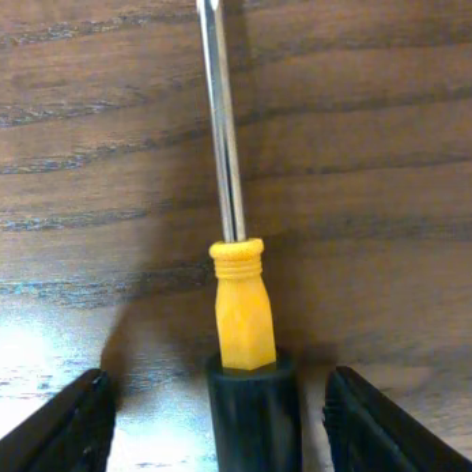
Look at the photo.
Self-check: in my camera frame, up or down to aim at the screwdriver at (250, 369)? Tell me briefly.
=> Up, toward the screwdriver at (250, 369).
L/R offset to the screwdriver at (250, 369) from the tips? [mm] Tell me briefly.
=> Just about 8 mm to the right.
